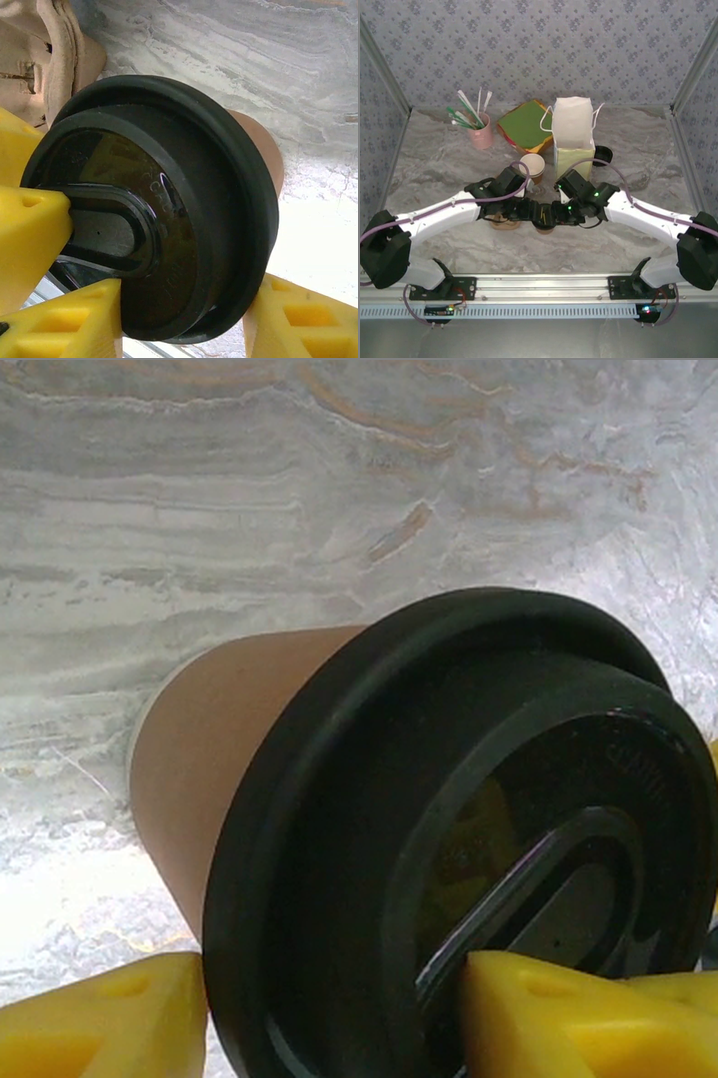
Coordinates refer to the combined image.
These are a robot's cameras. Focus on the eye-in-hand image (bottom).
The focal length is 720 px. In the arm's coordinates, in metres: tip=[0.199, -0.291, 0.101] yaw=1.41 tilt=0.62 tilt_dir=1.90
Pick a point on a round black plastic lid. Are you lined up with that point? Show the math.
Round black plastic lid: pixel (277, 739)
Spot straight below the gripper: (330, 988)
Gap right in the image ≈ -0.004 m
Gap up in the image ≈ 0.033 m
Image right, in the arm's axes = (cos(yaw), sin(yaw)) = (cos(1.41), sin(1.41)) = (0.160, 0.987)
Image up, in the arm's axes = (-sin(yaw), cos(yaw)) = (-0.987, 0.160)
Move = gap right × image right + gap up × image up = -0.004 × (0.160, 0.987) + 0.033 × (-0.987, 0.160) = (-0.033, 0.001) m
Goal = tip + move = (0.199, -0.291) + (-0.033, 0.001) = (0.166, -0.290) m
Distance to move = √((-0.033)² + 0.001²) = 0.033 m
Lined up (within 0.02 m)? 0.033 ≥ 0.02, so no
